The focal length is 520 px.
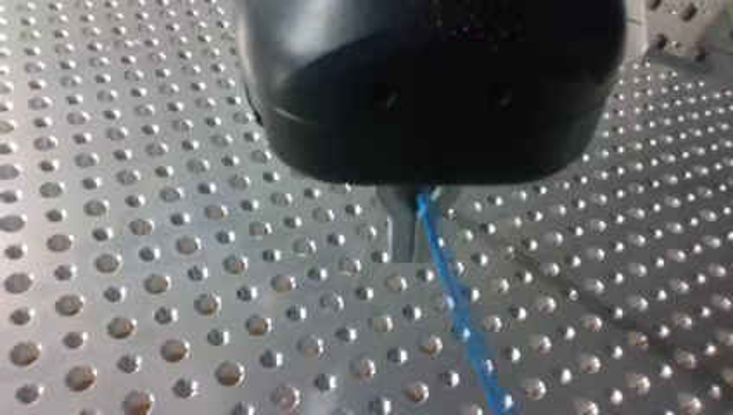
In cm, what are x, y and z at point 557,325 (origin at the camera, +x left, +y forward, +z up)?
(-7.5, 21.4, -4.1)

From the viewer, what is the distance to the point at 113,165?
225 millimetres

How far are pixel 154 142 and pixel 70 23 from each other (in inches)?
4.19

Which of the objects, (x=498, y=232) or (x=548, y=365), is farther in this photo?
(x=498, y=232)

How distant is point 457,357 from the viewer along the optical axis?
19.5 cm

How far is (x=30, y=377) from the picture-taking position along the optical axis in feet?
0.532

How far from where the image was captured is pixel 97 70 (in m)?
0.262

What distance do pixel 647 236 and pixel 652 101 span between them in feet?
0.439

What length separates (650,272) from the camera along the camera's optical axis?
24.3 centimetres

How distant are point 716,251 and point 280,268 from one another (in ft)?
0.702

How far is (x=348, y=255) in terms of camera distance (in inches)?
8.54

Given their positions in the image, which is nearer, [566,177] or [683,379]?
[683,379]

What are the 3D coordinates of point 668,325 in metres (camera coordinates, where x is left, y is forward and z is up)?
(-0.126, 0.224, -0.043)

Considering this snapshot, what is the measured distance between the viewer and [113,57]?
0.888 ft

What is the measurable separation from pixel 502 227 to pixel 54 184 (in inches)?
7.57

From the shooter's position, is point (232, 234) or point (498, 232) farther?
point (498, 232)

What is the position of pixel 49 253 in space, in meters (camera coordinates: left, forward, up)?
(0.117, 0.191, -0.011)

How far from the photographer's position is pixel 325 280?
20.6 centimetres

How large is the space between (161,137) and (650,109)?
29.5 centimetres

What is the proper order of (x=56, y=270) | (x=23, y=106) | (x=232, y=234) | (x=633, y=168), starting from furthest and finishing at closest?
(x=633, y=168)
(x=23, y=106)
(x=232, y=234)
(x=56, y=270)

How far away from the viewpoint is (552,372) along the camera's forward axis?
0.199 m

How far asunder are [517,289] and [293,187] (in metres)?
0.107

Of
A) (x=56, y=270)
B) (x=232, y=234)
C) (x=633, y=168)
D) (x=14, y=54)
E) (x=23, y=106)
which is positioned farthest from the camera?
(x=633, y=168)
